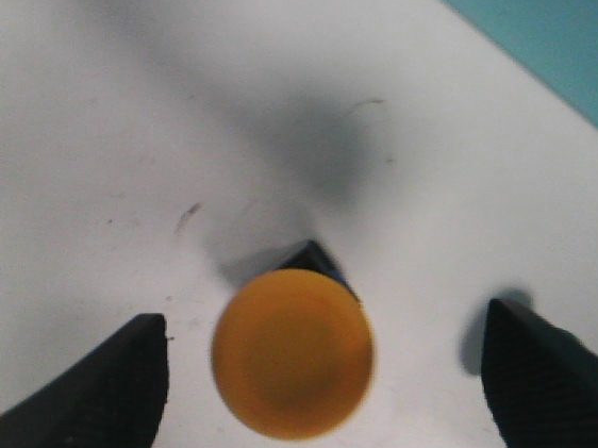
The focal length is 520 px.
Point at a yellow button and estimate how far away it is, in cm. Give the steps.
Position in the image: (292, 341)
Opposite edges: (212, 354), (372, 354)
Span in pixels = 372 - 212 = 160 px
Real span ~ 3.6 cm
Distance from the camera = focal length * real span / span in pixels = 520 * 3.6 / 160 = 11.7 cm
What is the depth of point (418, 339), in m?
0.191
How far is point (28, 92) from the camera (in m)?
0.181
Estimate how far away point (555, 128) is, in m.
0.196
